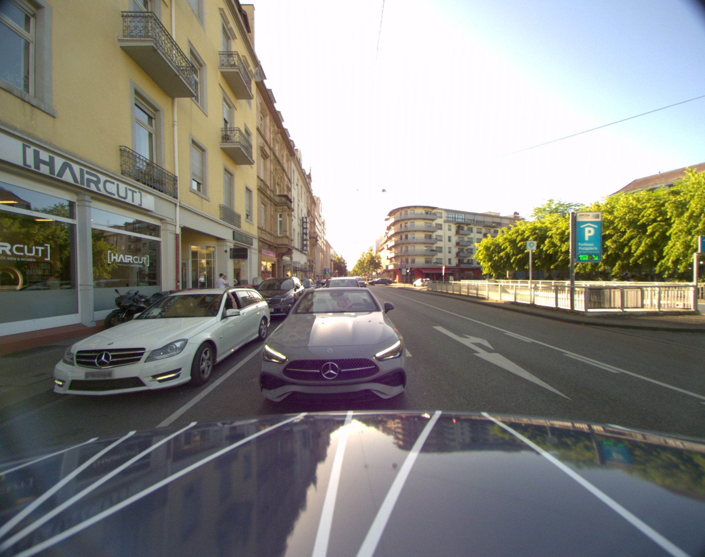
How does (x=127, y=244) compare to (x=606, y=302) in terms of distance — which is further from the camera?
(x=127, y=244)

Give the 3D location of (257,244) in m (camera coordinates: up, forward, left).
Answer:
(2.44, 18.92, 6.97)

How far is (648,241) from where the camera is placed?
55.5ft

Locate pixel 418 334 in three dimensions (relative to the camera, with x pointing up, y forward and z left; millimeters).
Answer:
(-1636, 7567, -1917)

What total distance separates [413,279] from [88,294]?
5752 cm

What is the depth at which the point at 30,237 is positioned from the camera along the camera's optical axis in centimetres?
967

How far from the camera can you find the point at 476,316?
11082mm

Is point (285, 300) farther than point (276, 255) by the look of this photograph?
No

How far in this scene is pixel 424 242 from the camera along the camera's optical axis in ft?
202

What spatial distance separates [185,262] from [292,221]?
59.1 ft

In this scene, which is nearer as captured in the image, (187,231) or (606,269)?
(187,231)

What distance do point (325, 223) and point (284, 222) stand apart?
54.2 metres

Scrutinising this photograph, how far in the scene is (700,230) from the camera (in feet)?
44.6

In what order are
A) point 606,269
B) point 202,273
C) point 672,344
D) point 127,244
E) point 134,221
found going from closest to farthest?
point 672,344 < point 134,221 < point 127,244 < point 202,273 < point 606,269

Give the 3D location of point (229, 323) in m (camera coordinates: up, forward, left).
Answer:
(-0.82, 4.79, 2.27)

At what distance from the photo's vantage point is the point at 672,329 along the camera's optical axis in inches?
303

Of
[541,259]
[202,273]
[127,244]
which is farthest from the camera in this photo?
[541,259]

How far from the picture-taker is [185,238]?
43.5ft

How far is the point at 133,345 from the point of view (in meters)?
3.59

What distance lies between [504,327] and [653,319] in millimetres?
5716

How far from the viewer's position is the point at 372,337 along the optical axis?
3.43 m

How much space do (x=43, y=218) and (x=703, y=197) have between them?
27354 millimetres

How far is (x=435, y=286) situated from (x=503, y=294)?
1145 cm
